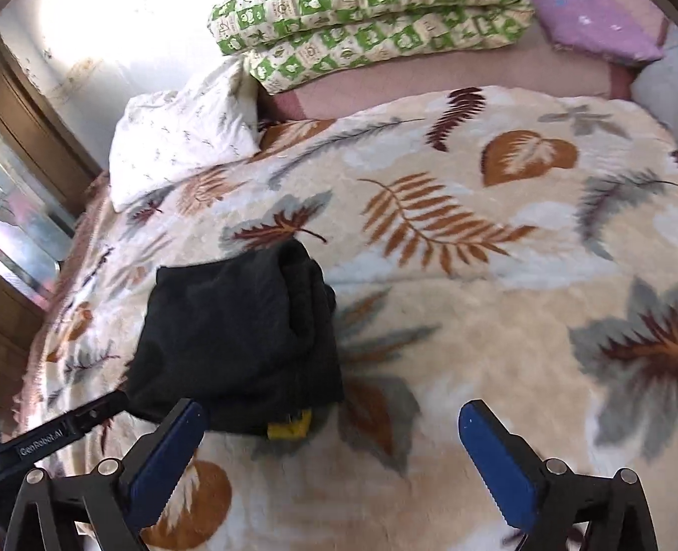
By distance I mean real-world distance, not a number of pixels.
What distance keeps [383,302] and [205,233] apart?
288 mm

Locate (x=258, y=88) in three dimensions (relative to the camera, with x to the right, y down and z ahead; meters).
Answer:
(-0.151, -0.370, 0.504)

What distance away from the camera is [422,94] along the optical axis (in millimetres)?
456

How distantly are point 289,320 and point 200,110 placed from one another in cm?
48.0

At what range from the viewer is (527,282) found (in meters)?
0.214

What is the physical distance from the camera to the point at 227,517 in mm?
165

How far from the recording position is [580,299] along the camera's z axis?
0.188m

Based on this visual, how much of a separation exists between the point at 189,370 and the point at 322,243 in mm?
179

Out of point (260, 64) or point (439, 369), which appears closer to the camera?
point (439, 369)

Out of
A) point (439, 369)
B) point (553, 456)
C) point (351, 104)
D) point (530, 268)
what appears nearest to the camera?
point (553, 456)

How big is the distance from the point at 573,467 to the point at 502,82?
1.873 feet

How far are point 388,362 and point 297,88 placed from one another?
50.7cm

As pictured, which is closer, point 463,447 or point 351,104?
point 463,447

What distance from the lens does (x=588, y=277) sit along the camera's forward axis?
196mm

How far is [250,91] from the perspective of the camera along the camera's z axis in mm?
500

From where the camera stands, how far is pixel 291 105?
1.696ft

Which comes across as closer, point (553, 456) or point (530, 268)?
point (553, 456)

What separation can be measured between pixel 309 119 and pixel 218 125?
172 millimetres

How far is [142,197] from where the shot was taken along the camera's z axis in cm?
51.7

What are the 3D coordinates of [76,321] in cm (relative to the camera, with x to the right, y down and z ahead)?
(-48.9, 6.8, 41.2)

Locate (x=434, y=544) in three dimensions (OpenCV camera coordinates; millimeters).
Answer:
(60, 157, 124)

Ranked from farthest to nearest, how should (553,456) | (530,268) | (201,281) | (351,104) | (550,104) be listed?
(351,104) → (550,104) → (201,281) → (530,268) → (553,456)

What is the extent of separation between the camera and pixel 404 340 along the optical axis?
0.221 meters
